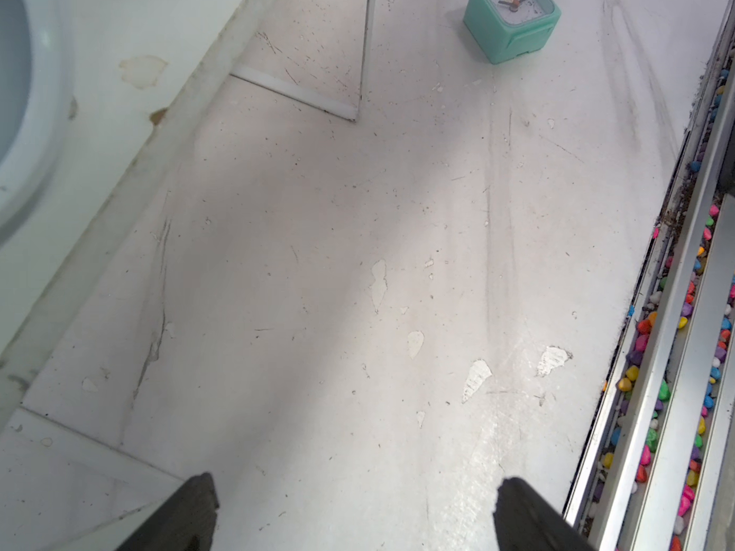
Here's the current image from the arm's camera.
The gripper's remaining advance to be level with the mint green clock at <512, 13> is 12.8 inches.
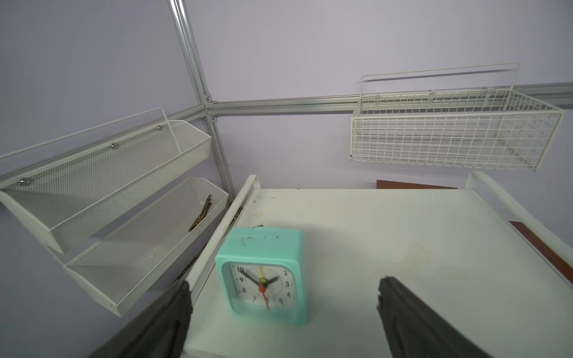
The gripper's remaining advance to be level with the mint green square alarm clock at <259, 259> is 1.3 inches.
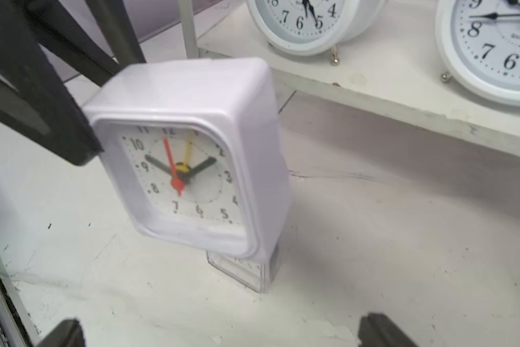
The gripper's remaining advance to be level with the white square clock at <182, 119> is 1.0 inches.
